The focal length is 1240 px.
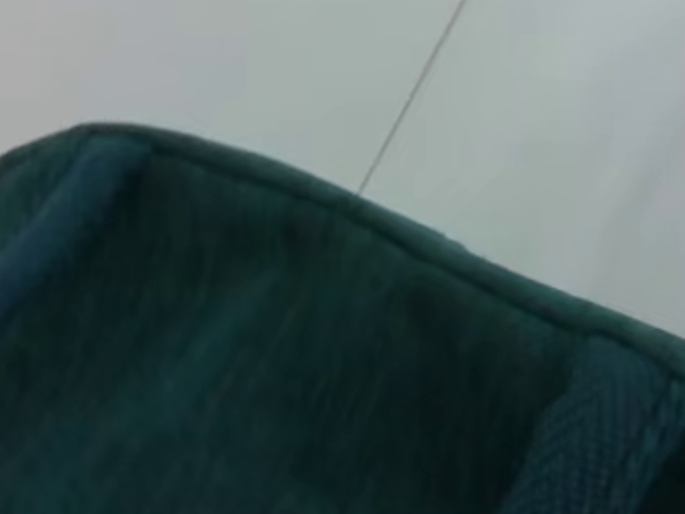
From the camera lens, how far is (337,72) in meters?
0.62

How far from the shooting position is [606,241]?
3.156 feet

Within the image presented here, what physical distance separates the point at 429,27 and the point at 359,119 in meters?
0.07

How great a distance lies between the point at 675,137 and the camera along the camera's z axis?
3.228 feet

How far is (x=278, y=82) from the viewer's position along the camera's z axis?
0.59 metres

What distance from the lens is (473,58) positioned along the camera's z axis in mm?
715

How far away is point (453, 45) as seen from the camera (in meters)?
0.69

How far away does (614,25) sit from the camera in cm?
83.0

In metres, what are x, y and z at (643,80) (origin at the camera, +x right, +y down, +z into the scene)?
(0.217, -0.127, 0.896)

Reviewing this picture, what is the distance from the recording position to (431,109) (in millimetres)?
702

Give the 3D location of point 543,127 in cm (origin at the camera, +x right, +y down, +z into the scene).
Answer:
(13.1, -8.5, 81.1)

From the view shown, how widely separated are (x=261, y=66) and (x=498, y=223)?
282 millimetres

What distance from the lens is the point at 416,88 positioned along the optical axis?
26.93 inches

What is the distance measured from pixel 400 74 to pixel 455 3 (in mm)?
53

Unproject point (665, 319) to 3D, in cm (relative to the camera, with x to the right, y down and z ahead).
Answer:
(29.6, 5.7, 113.5)
